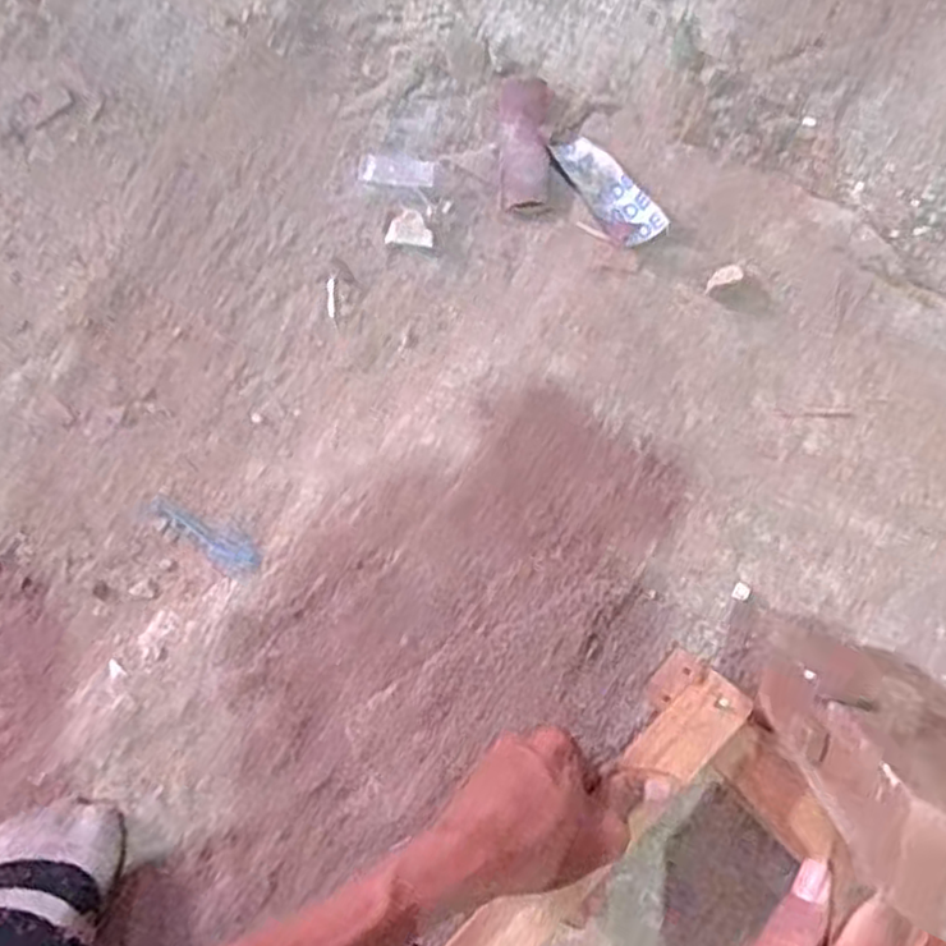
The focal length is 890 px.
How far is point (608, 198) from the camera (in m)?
0.590
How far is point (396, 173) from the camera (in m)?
0.601
